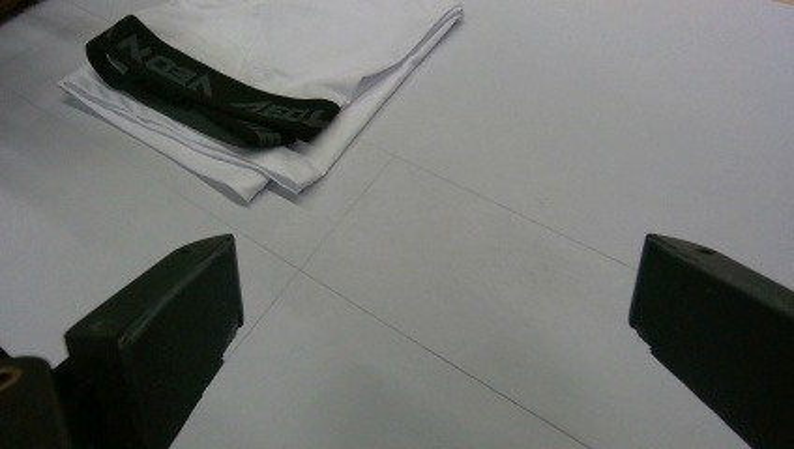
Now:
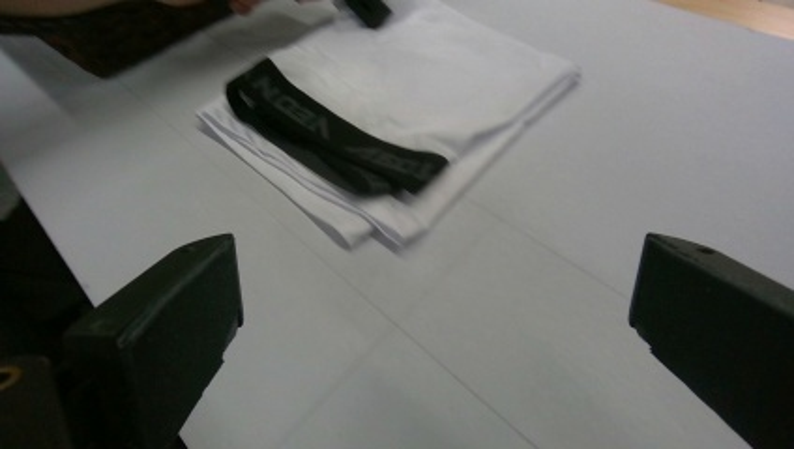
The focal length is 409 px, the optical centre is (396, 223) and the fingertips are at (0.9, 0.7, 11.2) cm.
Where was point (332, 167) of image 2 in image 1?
[220, 125]
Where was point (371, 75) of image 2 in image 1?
[254, 29]
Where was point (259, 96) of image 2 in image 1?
[128, 57]
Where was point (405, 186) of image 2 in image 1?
[298, 135]
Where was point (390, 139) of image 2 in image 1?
[278, 91]
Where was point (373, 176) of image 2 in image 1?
[262, 129]
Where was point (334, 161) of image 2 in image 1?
[220, 119]
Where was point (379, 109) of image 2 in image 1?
[264, 62]
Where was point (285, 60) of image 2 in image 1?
[154, 17]
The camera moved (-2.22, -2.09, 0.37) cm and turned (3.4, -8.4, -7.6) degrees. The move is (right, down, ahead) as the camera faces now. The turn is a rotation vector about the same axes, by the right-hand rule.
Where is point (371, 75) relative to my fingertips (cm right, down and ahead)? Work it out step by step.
Match in image 1: (254, 29)
Lens distortion: small
Corrected for the turn = (254, 29) rotated by (-3.4, 8.4, 7.6) degrees = (344, 52)
Parallax in x = 344 - 371 = -27 px
Pixels from centre = 344 - 396 = -52 px
Depth = (focal length × move right - pixels from centre × move ahead) / parallax = (409 × (-2.22) - (-52) × 0.37) / (-27) = (-907.98 - (-19.24)) / (-27) = -888.74 / (-27) = 32.9 cm
Right of the camera = (x - centre x) × depth / focal length = (371 - 396) × 32.9 / 409 = -2.0 cm
Down from the camera = (y - centre y) × depth / focal length = (75 - 223) × 32.9 / 409 = -11.9 cm
Offset = (right, down, depth) - fingertips = (-2.0, -11.9, 32.9) - (0.9, 0.7, 11.2) = (-2.9, -12.6, 21.7) cm
Between the fingers? no
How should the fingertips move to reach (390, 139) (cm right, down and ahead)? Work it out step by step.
Match in image 1: (278, 91)
Lens distortion: small
Corrected for the turn = (278, 91) rotated by (-3.4, 8.4, 7.6) degrees = (358, 111)
Parallax in x = 358 - 390 = -32 px
Pixels from centre = 358 - 396 = -38 px
Depth = (focal length × move right - pixels from centre × move ahead) / parallax = (409 × (-2.22) - (-38) × 0.37) / (-32) = (-907.98 - (-14.06)) / (-32) = -893.92 / (-32) = 27.9 cm
Right of the camera = (x - centre x) × depth / focal length = (390 - 396) × 27.9 / 409 = -0.4 cm
Down from the camera = (y - centre y) × depth / focal length = (139 - 223) × 27.9 / 409 = -5.7 cm
Offset = (right, down, depth) - fingertips = (-0.4, -5.7, 27.9) - (0.9, 0.7, 11.2) = (-1.3, -6.4, 16.7) cm
Between the fingers? no
